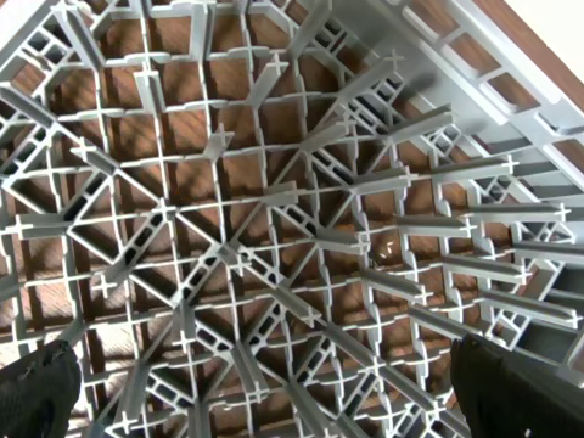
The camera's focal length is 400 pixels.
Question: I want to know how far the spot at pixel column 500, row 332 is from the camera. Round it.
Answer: Close to 15 in.

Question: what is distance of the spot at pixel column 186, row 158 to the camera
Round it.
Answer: Depth: 11 in.

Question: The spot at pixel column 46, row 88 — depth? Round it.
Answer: 10 in, roughly.

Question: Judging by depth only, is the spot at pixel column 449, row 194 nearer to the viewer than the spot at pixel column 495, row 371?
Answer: no

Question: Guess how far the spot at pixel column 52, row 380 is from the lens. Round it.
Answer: About 3 in.

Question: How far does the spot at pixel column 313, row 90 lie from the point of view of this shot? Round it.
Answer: That's 13 in.

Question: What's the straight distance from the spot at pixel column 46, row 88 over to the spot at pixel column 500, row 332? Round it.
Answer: The distance is about 17 in.

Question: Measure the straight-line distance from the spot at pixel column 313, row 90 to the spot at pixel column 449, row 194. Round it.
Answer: I get 6 in.

